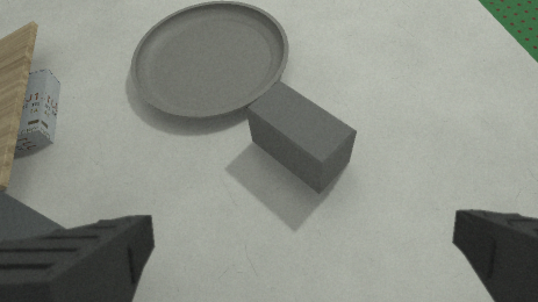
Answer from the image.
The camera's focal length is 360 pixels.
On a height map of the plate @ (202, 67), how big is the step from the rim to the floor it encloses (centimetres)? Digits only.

1.1

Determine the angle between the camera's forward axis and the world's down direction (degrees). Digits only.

30

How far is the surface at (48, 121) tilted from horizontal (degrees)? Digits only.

90

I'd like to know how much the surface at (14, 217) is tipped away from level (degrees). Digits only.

90

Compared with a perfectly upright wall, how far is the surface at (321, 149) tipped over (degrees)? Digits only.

90

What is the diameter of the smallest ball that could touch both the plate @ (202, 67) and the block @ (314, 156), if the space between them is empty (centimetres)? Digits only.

1.7

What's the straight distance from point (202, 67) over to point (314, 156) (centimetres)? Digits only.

14.8

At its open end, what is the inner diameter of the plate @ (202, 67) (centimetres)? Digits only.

12.9

